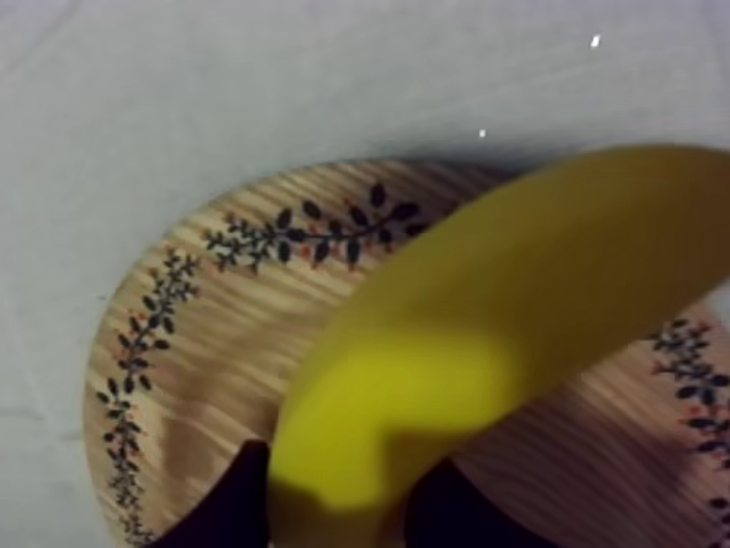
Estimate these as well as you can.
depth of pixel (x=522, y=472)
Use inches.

Approximately 7.8in.

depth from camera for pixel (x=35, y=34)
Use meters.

It's 0.219m away.

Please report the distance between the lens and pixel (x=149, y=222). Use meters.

I'd say 0.230m.

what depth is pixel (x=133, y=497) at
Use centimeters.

Estimated at 26.1cm.

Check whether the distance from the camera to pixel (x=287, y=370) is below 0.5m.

Yes.

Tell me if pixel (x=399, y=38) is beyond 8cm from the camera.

Yes.

